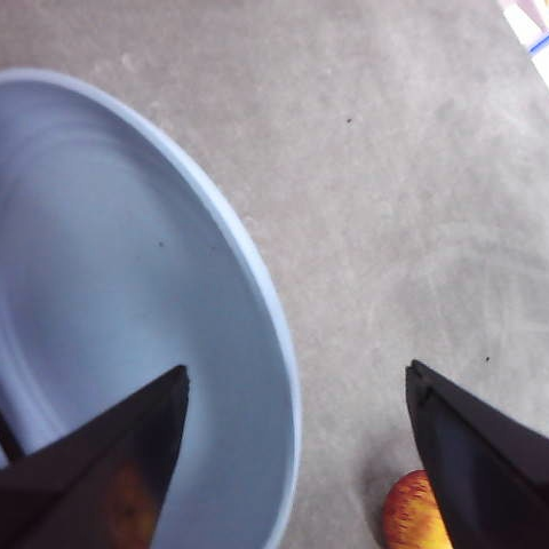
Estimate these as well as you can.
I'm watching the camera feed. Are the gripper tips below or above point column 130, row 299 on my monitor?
In the photo, the gripper tips are below point column 130, row 299.
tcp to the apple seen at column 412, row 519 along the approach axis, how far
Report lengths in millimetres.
It's 152 mm.
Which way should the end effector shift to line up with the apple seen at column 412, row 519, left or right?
My answer: right.
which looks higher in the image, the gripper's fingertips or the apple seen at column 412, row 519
In the image, the gripper's fingertips appear higher than the apple seen at column 412, row 519.
